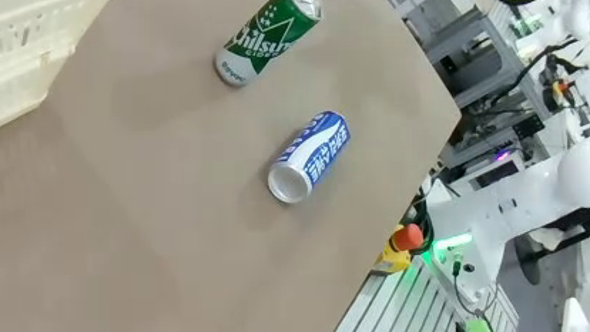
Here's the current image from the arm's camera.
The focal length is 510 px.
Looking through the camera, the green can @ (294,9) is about 467mm away.
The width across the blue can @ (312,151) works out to 48mm.
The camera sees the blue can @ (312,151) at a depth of 547mm.
